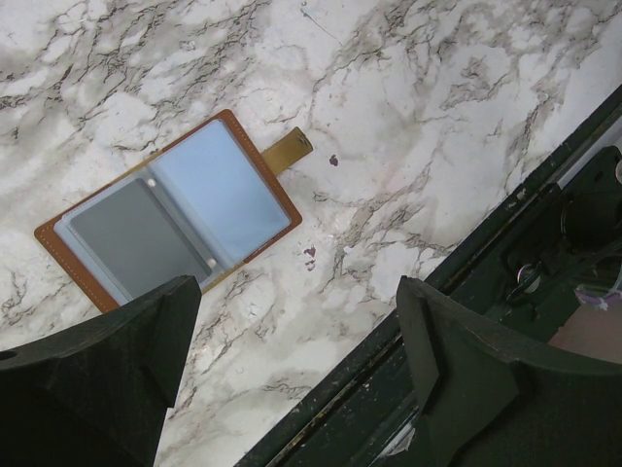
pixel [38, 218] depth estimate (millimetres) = 255
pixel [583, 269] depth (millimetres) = 389
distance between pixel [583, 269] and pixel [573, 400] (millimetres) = 416
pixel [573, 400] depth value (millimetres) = 51
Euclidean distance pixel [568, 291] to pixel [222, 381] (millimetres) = 373
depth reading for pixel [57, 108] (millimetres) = 256
